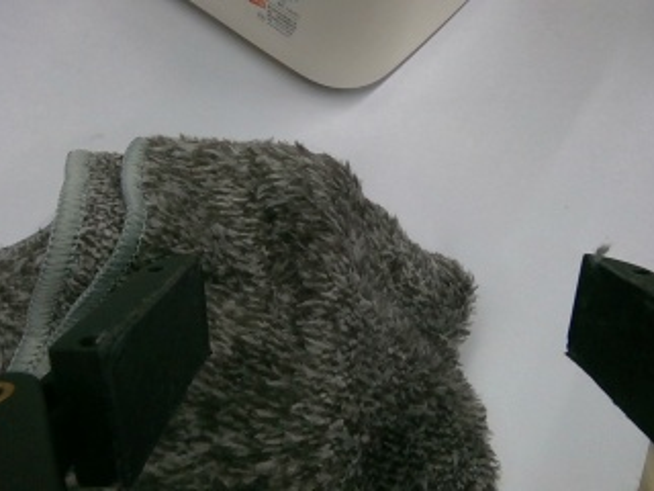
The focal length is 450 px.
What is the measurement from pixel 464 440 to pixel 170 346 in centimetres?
9.0

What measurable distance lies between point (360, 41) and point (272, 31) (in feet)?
0.129

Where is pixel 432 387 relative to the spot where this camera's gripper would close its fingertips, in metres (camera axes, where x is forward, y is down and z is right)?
(0.009, 0.032, 0.014)

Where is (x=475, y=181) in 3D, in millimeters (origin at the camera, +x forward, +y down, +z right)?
(211, -31, 72)

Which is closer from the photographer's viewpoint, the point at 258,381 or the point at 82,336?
the point at 82,336

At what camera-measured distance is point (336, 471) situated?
102mm

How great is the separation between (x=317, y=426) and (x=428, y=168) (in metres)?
0.143

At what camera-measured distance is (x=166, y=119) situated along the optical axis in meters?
0.203

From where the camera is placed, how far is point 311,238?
0.387ft

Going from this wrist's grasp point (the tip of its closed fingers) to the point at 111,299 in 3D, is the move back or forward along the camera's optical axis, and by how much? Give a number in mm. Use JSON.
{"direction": "back", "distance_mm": 39}

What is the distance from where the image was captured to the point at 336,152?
0.207m

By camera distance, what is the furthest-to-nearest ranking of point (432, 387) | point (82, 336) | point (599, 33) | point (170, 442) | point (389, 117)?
point (599, 33)
point (389, 117)
point (432, 387)
point (170, 442)
point (82, 336)

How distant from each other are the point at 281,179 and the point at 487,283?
0.107 m

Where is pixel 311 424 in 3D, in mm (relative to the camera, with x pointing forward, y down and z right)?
(101, 41, -3)

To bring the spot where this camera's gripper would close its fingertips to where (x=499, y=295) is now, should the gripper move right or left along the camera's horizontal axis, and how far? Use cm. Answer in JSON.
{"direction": "right", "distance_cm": 5.8}

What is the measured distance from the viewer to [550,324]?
0.183 m

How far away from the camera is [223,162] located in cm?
13.4

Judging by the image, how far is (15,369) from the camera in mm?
118

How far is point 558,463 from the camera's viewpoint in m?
0.159

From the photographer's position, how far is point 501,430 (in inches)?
6.35

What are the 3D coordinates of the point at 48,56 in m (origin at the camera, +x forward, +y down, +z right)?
(0.210, -0.087, -0.128)

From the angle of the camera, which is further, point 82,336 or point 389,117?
point 389,117

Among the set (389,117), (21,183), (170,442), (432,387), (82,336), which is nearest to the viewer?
(82,336)

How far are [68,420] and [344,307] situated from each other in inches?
2.48

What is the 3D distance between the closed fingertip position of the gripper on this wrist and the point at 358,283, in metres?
0.008

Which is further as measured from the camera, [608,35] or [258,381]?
[608,35]

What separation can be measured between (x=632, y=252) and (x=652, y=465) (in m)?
0.094
